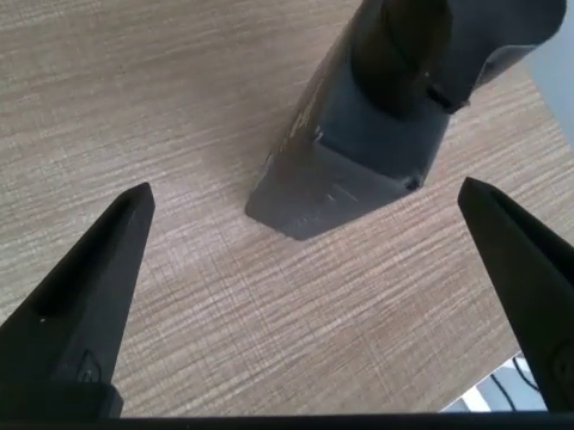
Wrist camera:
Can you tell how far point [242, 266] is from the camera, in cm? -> About 18.8 cm
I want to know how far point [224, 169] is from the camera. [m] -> About 0.195 m
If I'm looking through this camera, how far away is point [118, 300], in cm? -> About 9.2 cm
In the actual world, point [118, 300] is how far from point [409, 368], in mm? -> About 163 mm
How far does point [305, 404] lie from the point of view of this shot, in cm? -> About 18.4 cm
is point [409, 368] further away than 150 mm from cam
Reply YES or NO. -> YES
